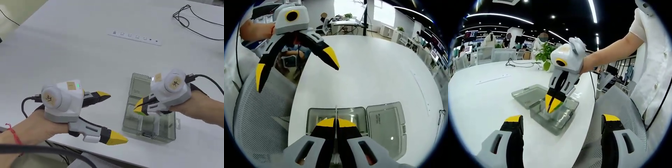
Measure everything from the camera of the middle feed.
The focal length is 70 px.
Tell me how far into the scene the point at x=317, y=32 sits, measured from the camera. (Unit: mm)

1715 mm

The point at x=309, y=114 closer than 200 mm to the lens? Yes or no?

Yes

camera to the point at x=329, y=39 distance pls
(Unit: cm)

48.2 cm

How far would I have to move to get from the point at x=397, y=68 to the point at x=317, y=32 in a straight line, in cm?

222.7 cm

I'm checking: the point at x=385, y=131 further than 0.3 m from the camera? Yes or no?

No

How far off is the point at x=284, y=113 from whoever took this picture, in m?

0.178 m

